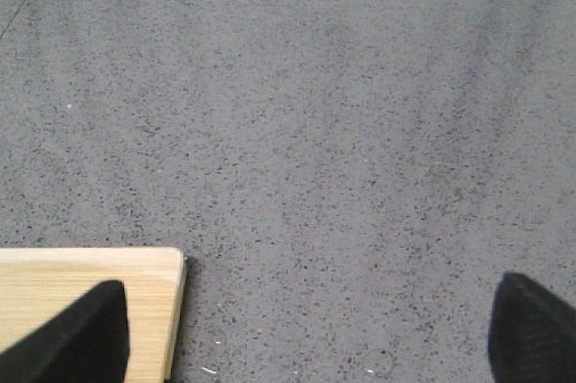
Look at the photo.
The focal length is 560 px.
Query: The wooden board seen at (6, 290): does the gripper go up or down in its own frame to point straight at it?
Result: down
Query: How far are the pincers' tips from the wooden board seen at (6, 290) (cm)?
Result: 27.5
